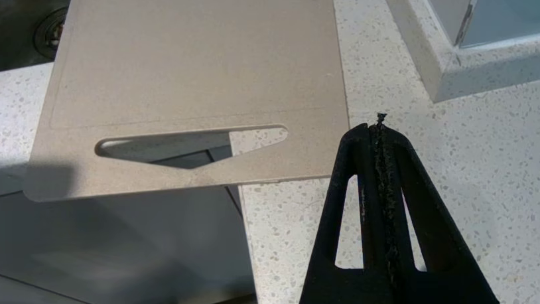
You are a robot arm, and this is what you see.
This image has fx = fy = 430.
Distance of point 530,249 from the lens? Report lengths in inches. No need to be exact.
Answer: 11
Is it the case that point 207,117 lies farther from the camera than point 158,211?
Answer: no
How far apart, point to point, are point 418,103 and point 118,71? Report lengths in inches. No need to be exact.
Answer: 10
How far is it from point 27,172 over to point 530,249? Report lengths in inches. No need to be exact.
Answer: 15
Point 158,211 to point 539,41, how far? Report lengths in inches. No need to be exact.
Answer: 16
